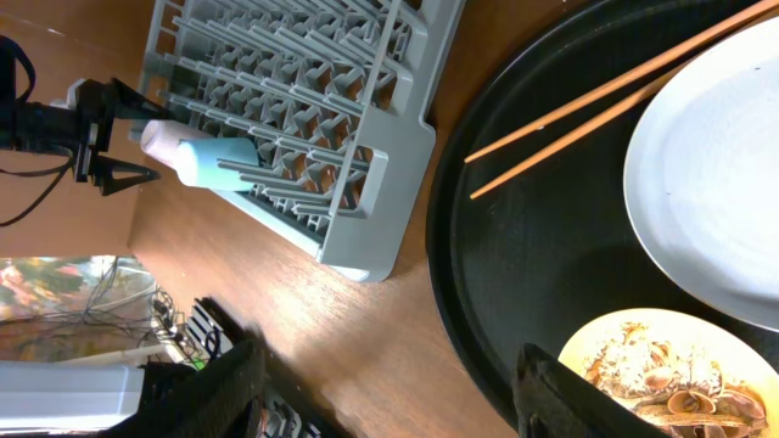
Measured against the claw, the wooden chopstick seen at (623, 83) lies right.
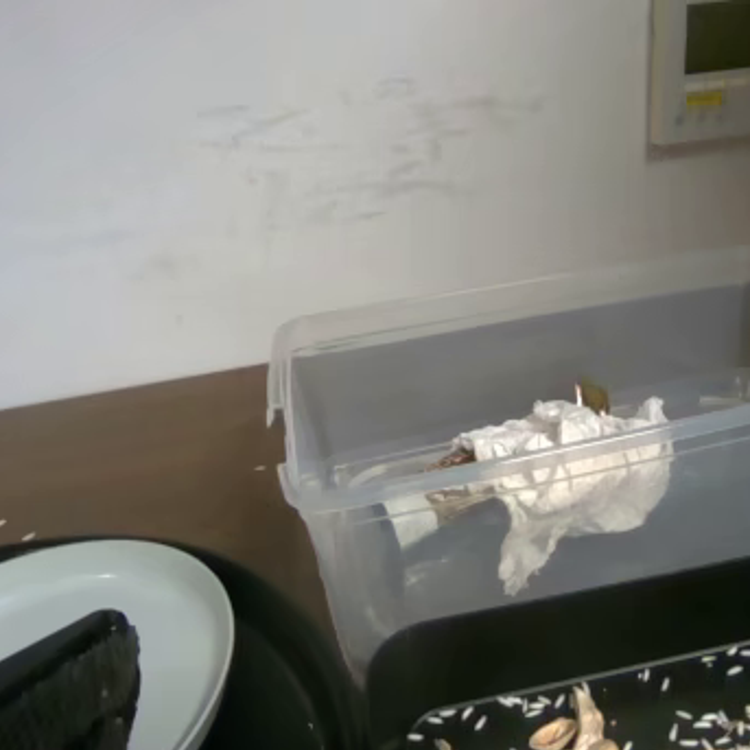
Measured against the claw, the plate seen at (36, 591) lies left.
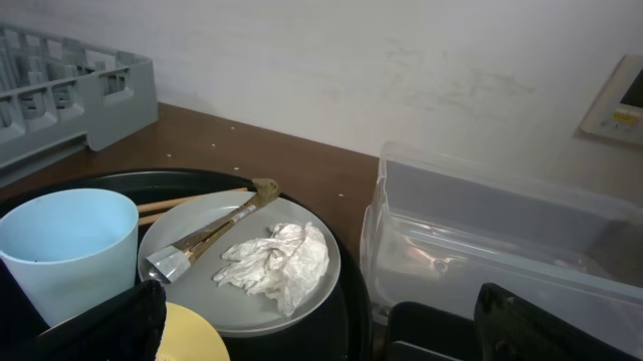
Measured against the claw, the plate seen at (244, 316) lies left.
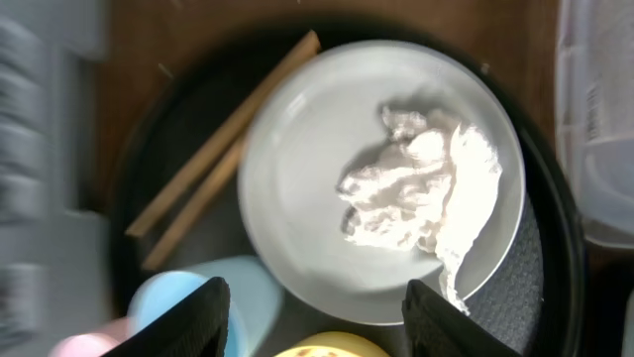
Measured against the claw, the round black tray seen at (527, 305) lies right.
